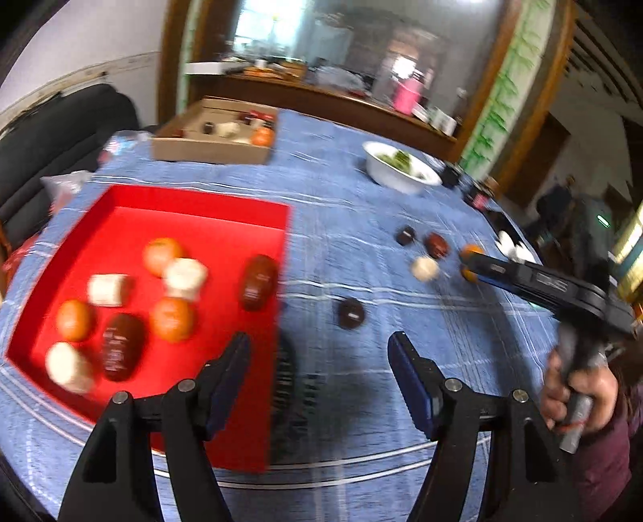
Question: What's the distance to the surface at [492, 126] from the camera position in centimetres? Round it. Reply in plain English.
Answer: Somewhere near 74 cm.

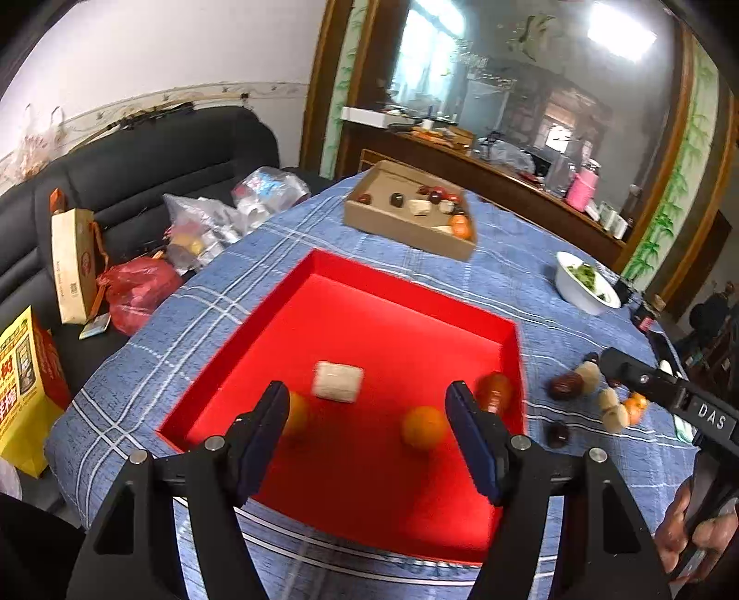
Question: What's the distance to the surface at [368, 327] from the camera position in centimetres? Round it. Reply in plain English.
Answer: Somewhere near 27 cm.

